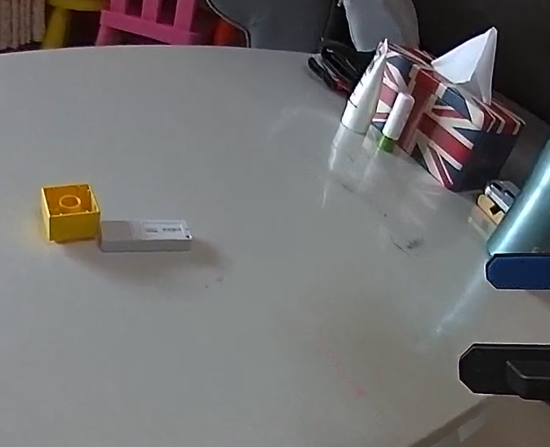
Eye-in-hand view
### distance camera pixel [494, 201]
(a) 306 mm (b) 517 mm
(b) 517 mm

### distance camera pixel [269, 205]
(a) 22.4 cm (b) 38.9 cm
(b) 38.9 cm

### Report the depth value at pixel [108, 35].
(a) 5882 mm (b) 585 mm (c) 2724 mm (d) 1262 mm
(d) 1262 mm

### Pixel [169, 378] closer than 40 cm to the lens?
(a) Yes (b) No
(a) Yes

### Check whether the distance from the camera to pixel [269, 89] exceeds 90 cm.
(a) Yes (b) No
(b) No

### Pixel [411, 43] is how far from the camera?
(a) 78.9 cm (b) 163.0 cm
(a) 78.9 cm

